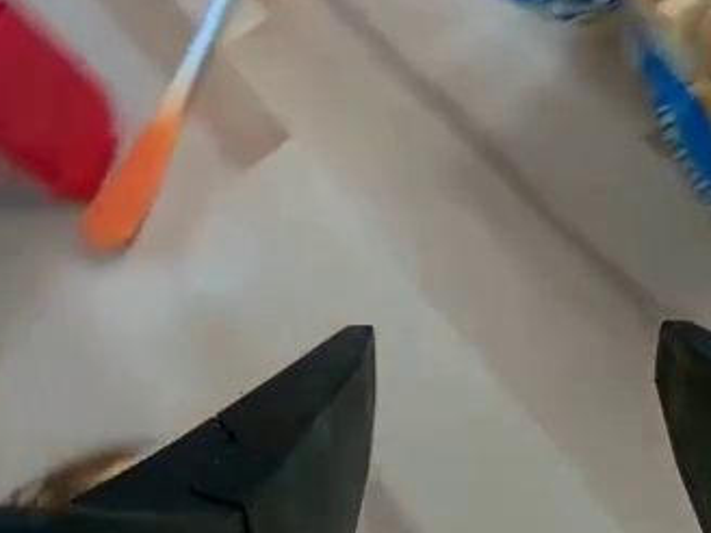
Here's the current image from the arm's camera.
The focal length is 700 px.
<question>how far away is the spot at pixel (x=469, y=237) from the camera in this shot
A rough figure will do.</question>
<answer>Maybe 22 centimeters.</answer>
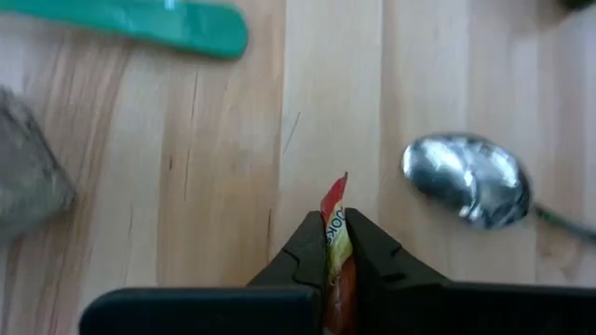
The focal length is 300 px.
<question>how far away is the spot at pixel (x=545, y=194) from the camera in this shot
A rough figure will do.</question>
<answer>Maybe 15 centimeters.</answer>
